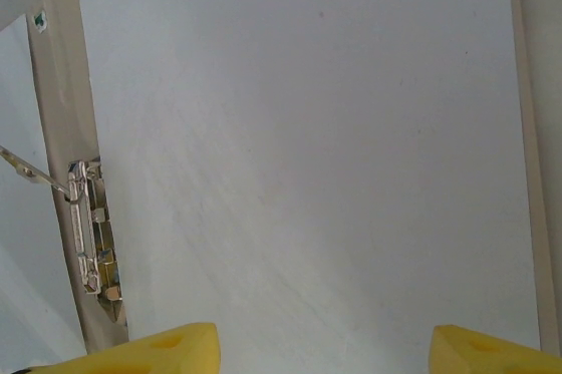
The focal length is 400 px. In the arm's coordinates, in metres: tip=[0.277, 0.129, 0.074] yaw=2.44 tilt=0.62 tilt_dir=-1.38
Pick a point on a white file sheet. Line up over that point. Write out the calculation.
White file sheet: at (321, 143)
Spot straight below the gripper: (403, 279)
Error right in the image ≈ -0.034 m
Error up in the image ≈ 0.051 m
Image right, in the arm's axes = (cos(yaw), sin(yaw)) = (cos(2.44), sin(2.44)) = (-0.764, 0.645)
Image up, in the arm's axes = (-sin(yaw), cos(yaw)) = (-0.645, -0.764)
Move = error right × image right + error up × image up = -0.034 × (-0.764, 0.645) + 0.051 × (-0.645, -0.764) = (-0.007, -0.061) m
Target = tip + move = (0.277, 0.129) + (-0.007, -0.061) = (0.270, 0.068) m
Length of the move = √((-0.007)² + (-0.061)²) = 0.061 m
Already lined up (within 0.02 m)? 0.061 ≥ 0.02, so no
